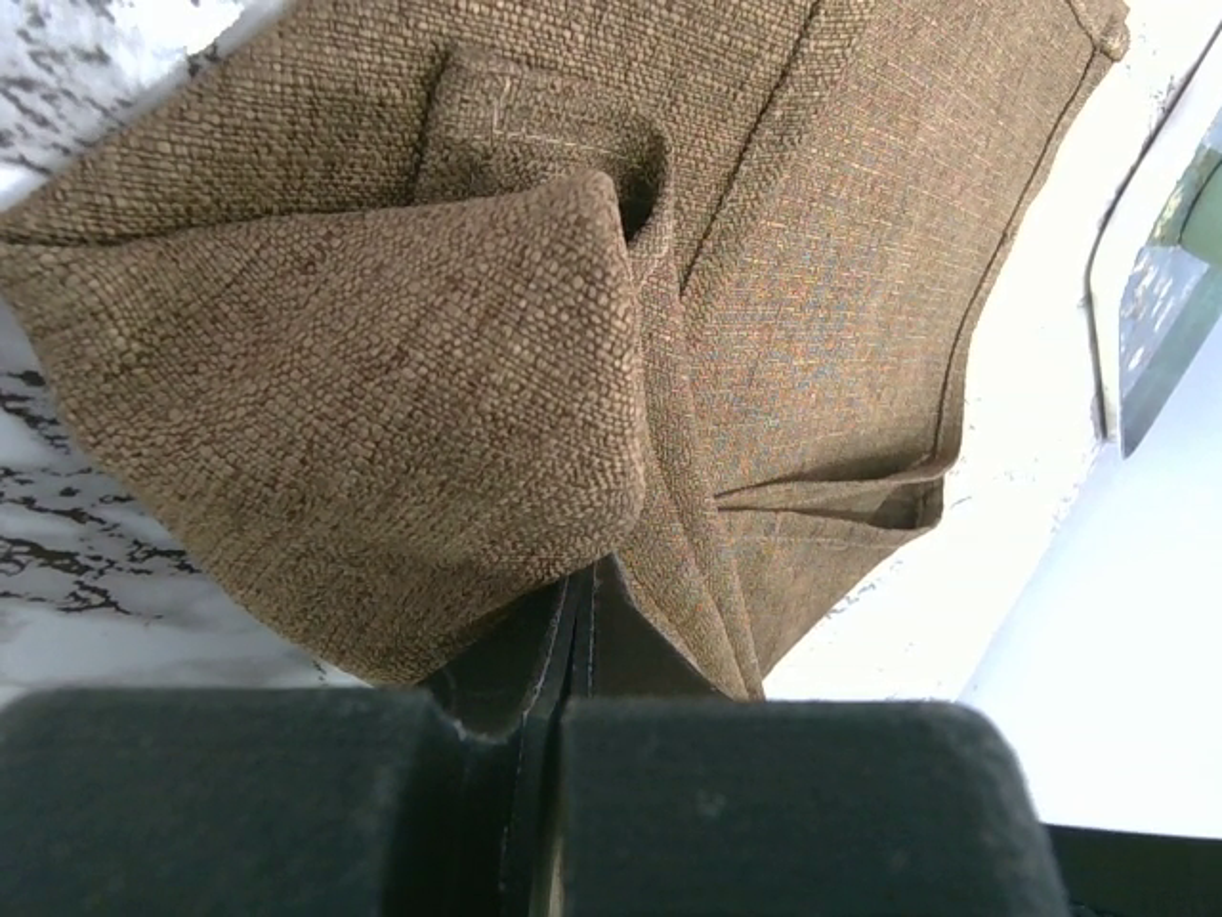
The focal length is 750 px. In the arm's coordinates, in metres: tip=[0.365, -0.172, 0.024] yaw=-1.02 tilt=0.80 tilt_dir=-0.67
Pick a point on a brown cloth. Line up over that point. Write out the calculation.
Brown cloth: at (455, 300)
Going straight down, the gripper lands at: (551, 537)
Gap right in the image ≈ -0.027 m
Gap up in the image ≈ 0.067 m
Image right, in the arm's axes = (cos(yaw), sin(yaw)) = (cos(-1.02), sin(-1.02)) = (0.523, -0.852)
Image up, in the arm's axes = (-sin(yaw), cos(yaw)) = (0.852, 0.523)
Move = gap right · image right + gap up · image up = -0.027 · (0.523, -0.852) + 0.067 · (0.852, 0.523) = (0.043, 0.058) m
Goal = tip + move = (0.365, -0.172) + (0.043, 0.058) = (0.408, -0.114) m
Distance to move = √(0.043² + 0.058²) = 0.072 m
Lined up already (within 0.02 m)? 0.072 ≥ 0.02, so no
